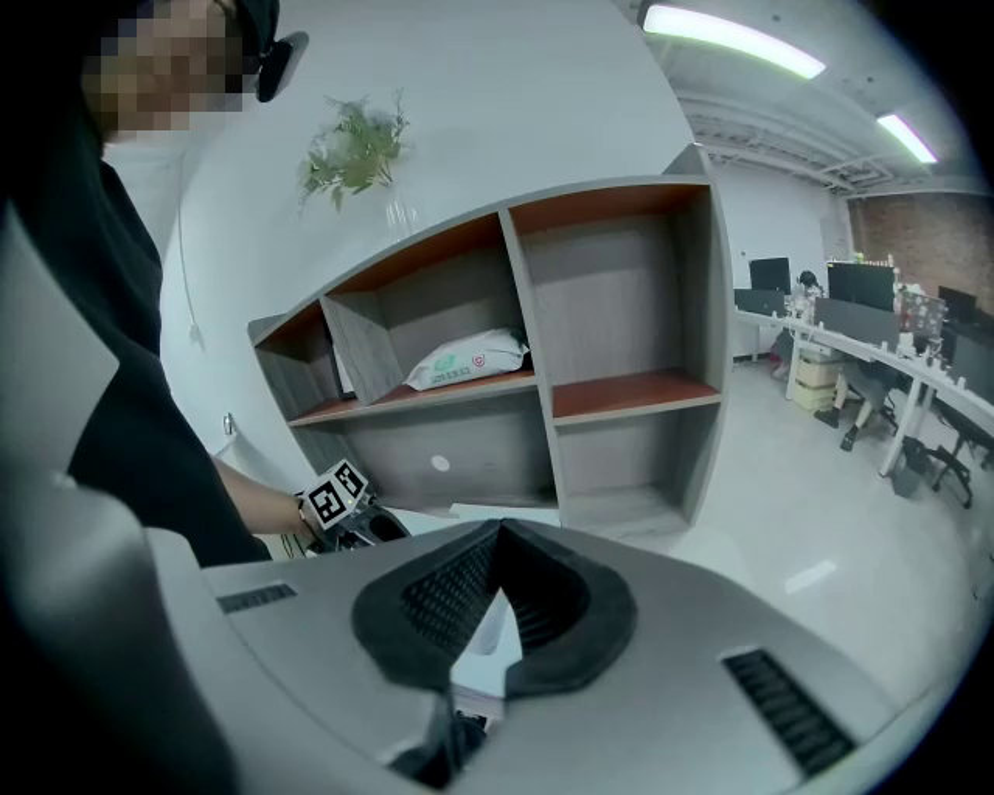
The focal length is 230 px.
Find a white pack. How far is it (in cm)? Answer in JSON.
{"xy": [460, 361], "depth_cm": 33.0}
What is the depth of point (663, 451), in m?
0.438
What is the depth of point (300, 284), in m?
0.433
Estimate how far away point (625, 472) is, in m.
0.482
